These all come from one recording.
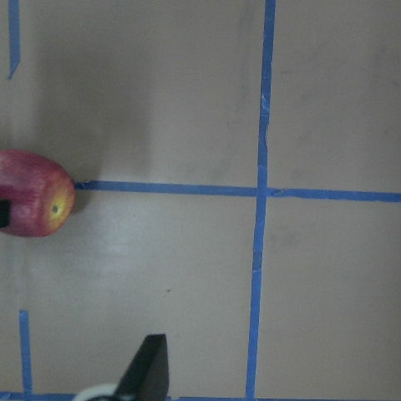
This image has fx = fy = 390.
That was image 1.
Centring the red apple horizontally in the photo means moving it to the right.
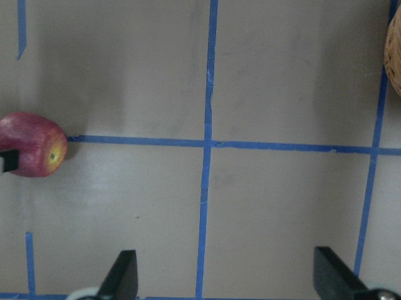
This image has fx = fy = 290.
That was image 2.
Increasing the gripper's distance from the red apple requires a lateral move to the right.
